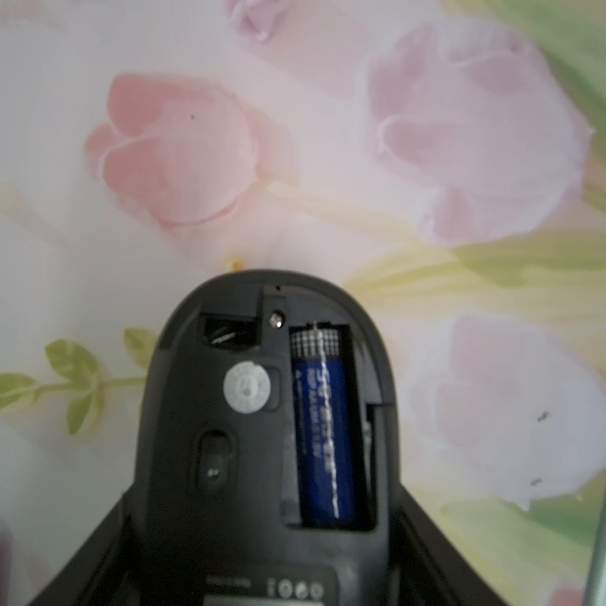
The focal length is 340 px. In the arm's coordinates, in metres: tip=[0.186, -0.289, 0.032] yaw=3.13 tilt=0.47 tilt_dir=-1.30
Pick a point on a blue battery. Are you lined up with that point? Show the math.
Blue battery: pixel (326, 459)
Going straight down, the gripper lands at: (264, 487)
Offset right in the picture: about 0.017 m
Offset up in the picture: about 0.019 m
Picture right, in the arm's axes = (cos(yaw), sin(yaw)) = (cos(3.13), sin(3.13)) = (-1.000, 0.012)
Picture up, in the arm's axes = (-sin(yaw), cos(yaw)) = (-0.012, -1.000)
Move = offset right * picture right + offset up * picture up = 0.017 * (-1.000, 0.012) + 0.019 * (-0.012, -1.000) = (-0.017, -0.019) m
Goal = tip + move = (0.186, -0.289) + (-0.017, -0.019) = (0.169, -0.308) m
Distance to move = sqrt((-0.017)^2 + (-0.019)^2) = 0.025 m
Lined up (within 0.02 m)? 0.025 >= 0.02, so no
